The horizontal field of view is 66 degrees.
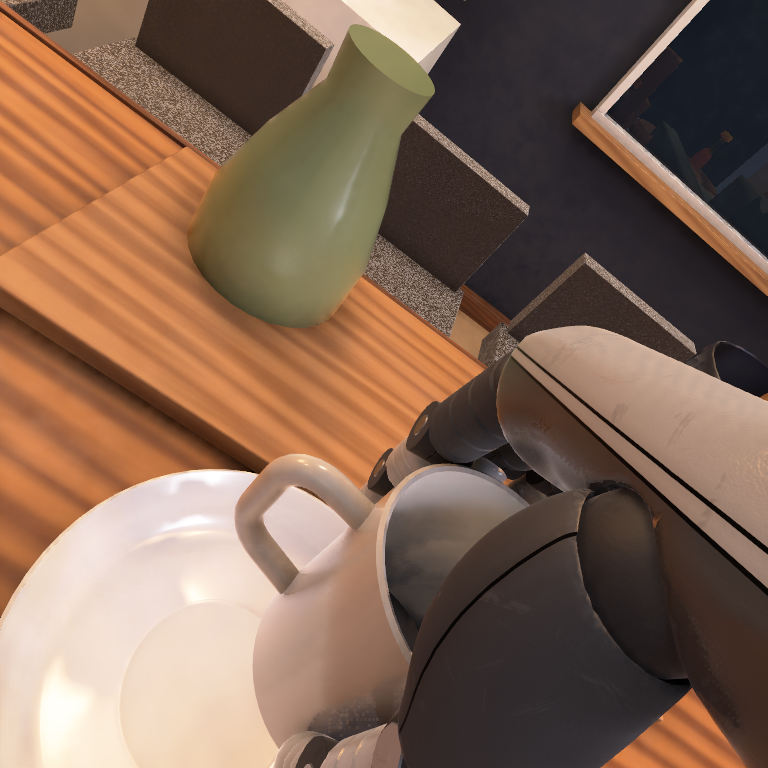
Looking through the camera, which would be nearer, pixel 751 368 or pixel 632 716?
pixel 632 716

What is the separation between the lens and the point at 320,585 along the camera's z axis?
194mm

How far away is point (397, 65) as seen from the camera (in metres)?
0.431

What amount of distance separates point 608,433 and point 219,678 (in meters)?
0.322

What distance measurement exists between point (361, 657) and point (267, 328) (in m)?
0.384

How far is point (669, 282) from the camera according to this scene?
244.3 centimetres

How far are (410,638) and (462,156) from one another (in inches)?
40.71

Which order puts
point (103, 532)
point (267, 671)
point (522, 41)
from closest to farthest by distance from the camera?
point (267, 671)
point (103, 532)
point (522, 41)

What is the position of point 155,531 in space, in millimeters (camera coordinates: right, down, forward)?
(-140, 90, 360)

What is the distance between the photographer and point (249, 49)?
1.090 meters

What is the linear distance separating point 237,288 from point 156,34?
0.903 m

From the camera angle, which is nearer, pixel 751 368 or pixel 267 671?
pixel 267 671

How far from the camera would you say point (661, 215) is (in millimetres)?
2291

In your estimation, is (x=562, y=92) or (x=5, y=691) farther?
(x=562, y=92)

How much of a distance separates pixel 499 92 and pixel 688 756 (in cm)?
217.2

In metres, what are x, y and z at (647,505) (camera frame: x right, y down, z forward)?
(0.043, 0.020, 0.095)

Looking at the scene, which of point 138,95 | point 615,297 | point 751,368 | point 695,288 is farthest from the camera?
point 695,288

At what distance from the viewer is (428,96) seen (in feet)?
1.415

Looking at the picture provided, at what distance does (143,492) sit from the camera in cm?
34.0

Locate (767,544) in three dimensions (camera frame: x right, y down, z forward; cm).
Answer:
(5.0, 2.1, 7.6)

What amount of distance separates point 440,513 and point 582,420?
123 millimetres

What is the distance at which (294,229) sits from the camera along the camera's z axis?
464mm

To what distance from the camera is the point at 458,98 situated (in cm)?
222.4
